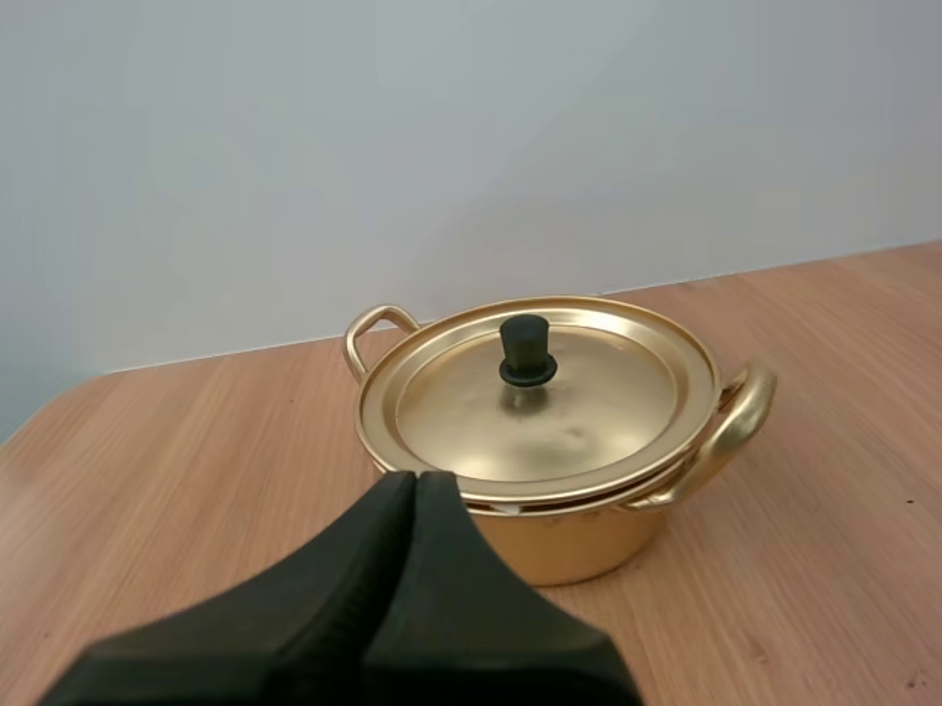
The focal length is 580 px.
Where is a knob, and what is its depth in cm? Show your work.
Pixel: (527, 350)
Endpoints: (527, 313), (529, 385)
Apparent span = √((529 − 527)² + (385 − 313)²) = 72 px
Actual span ≈ 3.2 cm
Distance = focal length × actual span ÷ apparent span = 580 × 3.2 ÷ 72 = 25.8 cm
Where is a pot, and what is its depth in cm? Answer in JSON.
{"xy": [574, 537], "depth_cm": 21.9}
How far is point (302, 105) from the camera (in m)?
0.407
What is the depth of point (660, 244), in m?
0.484
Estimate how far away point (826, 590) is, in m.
0.237
